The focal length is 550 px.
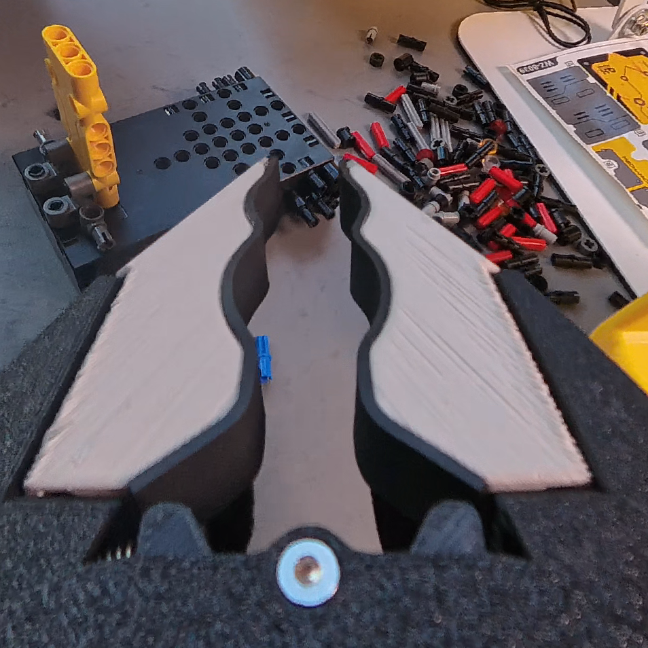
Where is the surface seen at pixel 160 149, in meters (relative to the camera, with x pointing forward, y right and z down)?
(0.196, -0.062, -0.067)

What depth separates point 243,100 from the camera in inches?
8.45

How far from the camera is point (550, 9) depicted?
1.009 ft

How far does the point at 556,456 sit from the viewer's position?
7.1 centimetres

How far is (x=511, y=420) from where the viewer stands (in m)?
0.075

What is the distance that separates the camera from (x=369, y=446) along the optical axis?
7.9 cm

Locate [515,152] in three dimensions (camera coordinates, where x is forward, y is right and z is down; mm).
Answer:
(249, 91, -83)

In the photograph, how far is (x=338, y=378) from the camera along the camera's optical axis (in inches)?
7.71

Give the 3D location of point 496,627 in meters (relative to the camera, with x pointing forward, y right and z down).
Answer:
(0.055, 0.015, 0.025)

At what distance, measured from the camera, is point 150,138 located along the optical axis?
7.79 inches

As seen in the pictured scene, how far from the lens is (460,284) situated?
94 mm

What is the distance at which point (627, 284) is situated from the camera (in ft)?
0.769

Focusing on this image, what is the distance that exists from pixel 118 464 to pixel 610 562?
55 millimetres
